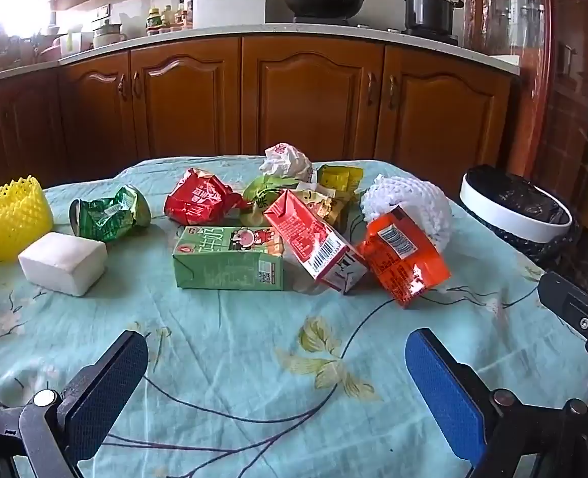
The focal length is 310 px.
[request] What distance is the red crumpled packet located at [199, 197] from the camera at?
Options: 315 mm | 537 mm | 915 mm
[reply] 315 mm
[request] distance camera the green crumpled wrapper located at [112, 212]
Options: 289 mm | 522 mm
[reply] 289 mm
[request] Estimate the camera's range to the white foam block located at [64, 263].
Options: 54 mm | 28 mm | 104 mm | 202 mm
[reply] 202 mm
[request] The orange snack wrapper located at [403, 258] or pixel [110, 340], farther from camera?
Options: pixel [110, 340] | the orange snack wrapper located at [403, 258]
[reply] the orange snack wrapper located at [403, 258]
